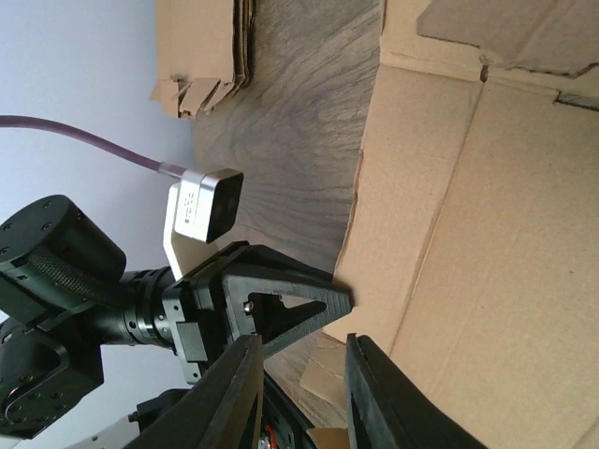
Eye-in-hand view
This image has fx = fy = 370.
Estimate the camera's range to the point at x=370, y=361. About 3.0 inches
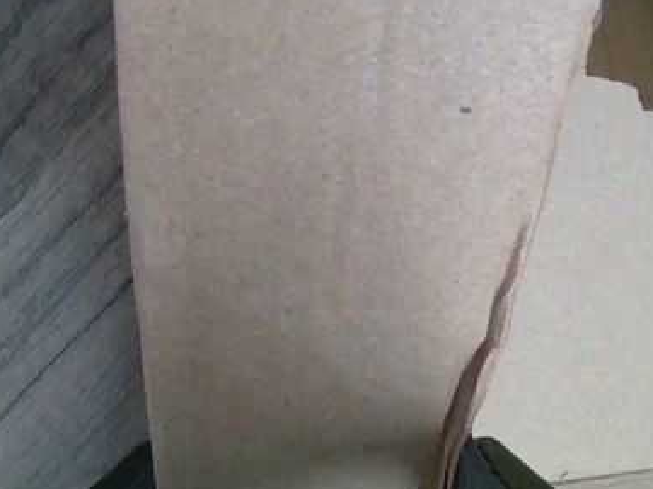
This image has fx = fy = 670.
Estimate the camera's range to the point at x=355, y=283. About 3.0 inches
